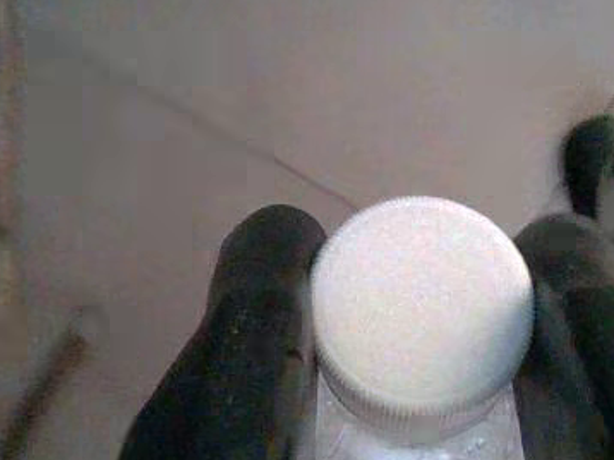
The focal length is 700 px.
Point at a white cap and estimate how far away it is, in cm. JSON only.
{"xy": [422, 313], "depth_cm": 8.3}
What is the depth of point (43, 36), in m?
0.628
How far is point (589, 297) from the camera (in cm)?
7.7
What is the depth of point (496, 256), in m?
0.087
